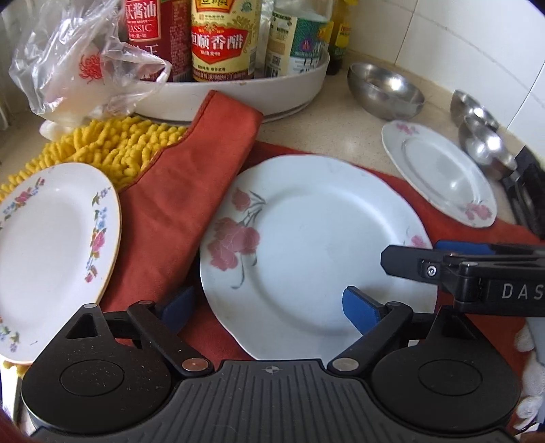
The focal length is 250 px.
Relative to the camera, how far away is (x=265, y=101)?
22.9 centimetres

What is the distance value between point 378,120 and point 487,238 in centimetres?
21.1

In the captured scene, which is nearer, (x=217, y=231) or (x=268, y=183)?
(x=217, y=231)

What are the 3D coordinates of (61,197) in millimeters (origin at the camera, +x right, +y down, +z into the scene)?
(-179, -30, 160)

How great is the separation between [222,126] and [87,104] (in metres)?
0.14

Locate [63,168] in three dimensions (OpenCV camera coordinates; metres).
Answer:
(-0.190, -0.057, 0.168)

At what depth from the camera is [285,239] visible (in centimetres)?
17.8

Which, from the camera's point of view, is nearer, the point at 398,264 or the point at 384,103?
the point at 398,264

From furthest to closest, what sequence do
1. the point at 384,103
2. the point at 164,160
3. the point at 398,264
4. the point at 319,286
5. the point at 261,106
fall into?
the point at 384,103, the point at 261,106, the point at 164,160, the point at 319,286, the point at 398,264

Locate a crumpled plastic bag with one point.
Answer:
(75,64)

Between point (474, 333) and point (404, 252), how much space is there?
0.06 m

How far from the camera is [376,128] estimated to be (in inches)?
11.57

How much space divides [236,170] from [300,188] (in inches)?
2.11

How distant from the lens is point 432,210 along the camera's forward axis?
21.9cm

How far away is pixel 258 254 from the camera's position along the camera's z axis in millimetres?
169

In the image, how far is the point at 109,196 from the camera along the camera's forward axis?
0.520 feet

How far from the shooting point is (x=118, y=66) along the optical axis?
157mm

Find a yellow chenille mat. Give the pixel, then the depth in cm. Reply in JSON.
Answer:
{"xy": [119, 146], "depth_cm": 20.1}

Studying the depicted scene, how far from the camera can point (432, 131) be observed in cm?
29.2
